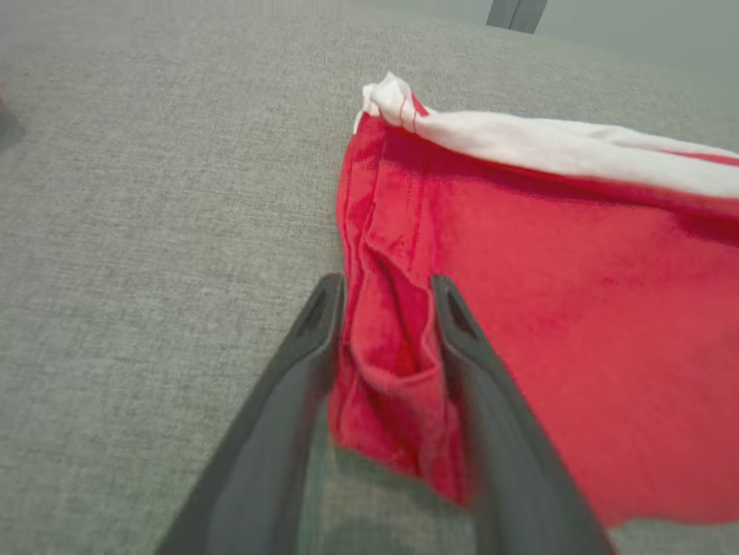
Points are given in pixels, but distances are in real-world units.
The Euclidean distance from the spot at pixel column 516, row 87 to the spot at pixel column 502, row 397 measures 19.0 cm.
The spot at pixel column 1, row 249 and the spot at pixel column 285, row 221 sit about 8.9 cm from each other.
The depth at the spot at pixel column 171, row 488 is 8.9 cm.
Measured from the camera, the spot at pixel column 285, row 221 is 13.1 cm away.
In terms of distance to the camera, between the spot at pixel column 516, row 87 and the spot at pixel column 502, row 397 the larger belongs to the spot at pixel column 516, row 87.
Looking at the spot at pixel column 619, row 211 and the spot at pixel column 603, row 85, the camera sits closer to the spot at pixel column 619, row 211.
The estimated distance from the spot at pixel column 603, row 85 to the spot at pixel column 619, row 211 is 13.3 cm.
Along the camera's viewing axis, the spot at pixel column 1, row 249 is 11.4 cm out.
